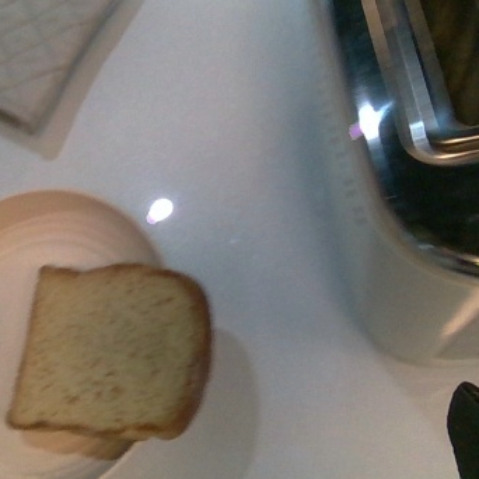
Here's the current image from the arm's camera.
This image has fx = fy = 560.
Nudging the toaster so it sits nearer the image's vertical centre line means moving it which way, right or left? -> left
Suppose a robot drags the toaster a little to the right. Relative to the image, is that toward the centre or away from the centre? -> away from the centre
